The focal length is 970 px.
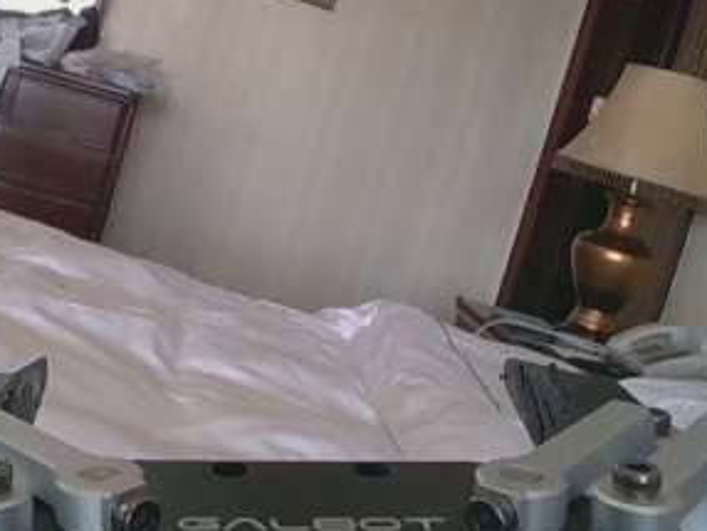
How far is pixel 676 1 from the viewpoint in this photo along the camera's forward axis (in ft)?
12.347

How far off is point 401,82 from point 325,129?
1.173 feet

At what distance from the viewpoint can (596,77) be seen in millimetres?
3854

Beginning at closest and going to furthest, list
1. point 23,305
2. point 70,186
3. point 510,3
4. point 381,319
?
1. point 23,305
2. point 381,319
3. point 70,186
4. point 510,3

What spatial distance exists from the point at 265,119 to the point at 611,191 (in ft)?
5.076

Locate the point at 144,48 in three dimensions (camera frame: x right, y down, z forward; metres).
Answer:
(-0.811, -0.846, 3.647)

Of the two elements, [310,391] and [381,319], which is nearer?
[310,391]

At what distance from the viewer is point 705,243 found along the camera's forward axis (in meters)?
2.729

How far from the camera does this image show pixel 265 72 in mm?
3748

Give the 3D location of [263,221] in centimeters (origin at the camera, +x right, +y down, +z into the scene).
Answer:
(-36.3, -18.0, 385.9)

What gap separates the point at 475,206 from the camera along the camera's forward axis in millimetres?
3994

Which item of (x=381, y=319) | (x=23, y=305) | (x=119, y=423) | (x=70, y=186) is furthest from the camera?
(x=70, y=186)

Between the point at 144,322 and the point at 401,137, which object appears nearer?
the point at 144,322

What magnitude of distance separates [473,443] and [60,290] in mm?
640

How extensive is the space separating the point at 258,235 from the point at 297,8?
0.914 metres

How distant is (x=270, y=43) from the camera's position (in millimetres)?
3729

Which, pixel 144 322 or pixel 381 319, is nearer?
pixel 144 322

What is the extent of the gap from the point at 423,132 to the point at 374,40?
0.416 m

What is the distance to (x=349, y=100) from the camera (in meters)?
3.826

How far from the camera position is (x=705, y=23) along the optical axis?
2.954 m

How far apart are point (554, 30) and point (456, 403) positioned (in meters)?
2.931

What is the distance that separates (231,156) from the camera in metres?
3.788

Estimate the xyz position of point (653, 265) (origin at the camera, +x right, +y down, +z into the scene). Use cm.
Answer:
(78.1, -0.8, 267.5)
